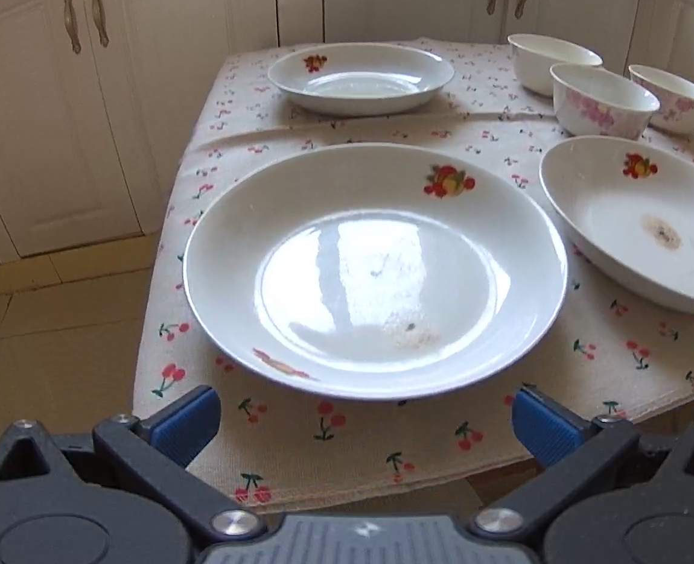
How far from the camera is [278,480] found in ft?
0.510

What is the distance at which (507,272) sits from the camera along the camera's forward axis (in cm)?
21.9

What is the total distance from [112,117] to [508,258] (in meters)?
0.880

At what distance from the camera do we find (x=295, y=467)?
0.159 m

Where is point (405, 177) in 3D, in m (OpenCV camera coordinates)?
(0.036, -0.065, 0.272)

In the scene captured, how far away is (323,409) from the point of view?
0.586 ft

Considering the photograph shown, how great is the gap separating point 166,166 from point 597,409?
0.949m

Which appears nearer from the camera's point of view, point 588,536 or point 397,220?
point 588,536

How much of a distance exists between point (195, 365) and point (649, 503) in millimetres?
185

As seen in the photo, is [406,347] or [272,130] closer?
[406,347]

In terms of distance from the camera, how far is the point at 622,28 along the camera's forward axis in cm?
81.9

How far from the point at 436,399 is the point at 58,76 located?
0.942 metres

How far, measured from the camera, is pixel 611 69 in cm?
89.9

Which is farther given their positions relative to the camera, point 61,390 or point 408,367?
point 61,390

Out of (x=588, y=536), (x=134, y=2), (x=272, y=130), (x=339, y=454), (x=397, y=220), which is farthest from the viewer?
(x=134, y=2)

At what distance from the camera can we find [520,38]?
45.4cm

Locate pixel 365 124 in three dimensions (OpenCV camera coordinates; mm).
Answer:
(15, -134, 368)

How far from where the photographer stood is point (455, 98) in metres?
0.424

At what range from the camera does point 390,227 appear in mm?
257

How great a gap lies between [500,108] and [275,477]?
38.9 centimetres

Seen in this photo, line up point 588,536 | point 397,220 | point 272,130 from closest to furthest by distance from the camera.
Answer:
point 588,536 → point 397,220 → point 272,130

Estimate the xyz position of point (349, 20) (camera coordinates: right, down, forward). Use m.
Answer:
(-0.001, -0.507, 0.768)

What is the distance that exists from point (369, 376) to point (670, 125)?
441 millimetres
